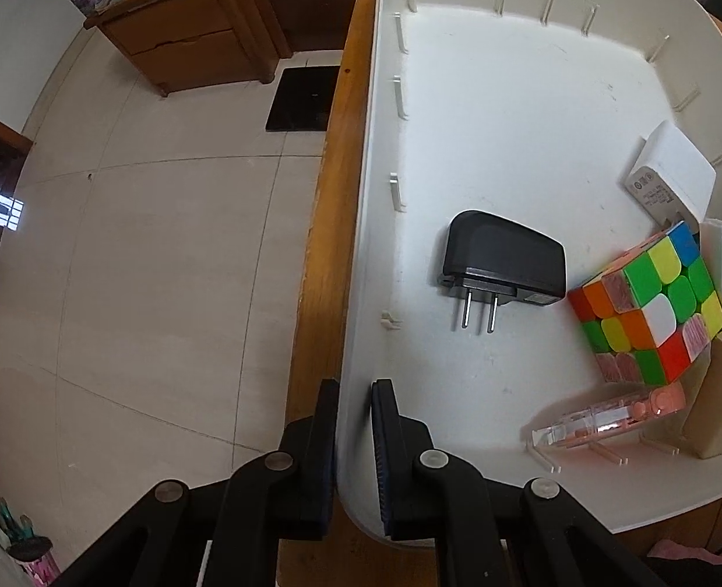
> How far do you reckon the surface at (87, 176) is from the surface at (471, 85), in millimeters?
Best guess: 1449 millimeters.
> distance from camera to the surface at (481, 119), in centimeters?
Approximately 18.7 centimeters.
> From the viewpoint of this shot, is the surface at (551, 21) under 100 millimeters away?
No
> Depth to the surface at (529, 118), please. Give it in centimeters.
18.4 centimeters or so.
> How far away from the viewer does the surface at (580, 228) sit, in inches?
6.7 inches.
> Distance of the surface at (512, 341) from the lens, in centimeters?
Maybe 16.5 centimeters.
